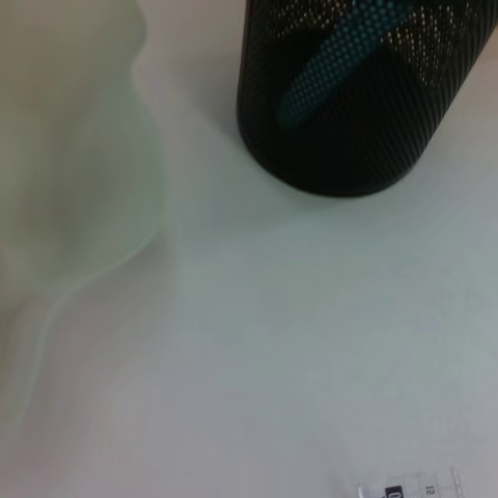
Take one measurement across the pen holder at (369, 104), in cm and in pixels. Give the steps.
Actual size ≈ 8.1 cm
Edges: (237, 98), (453, 98)
Size in the image = 453 - 237 = 216 px
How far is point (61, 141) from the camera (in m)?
0.240
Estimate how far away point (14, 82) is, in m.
0.247
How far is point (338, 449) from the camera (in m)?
0.208
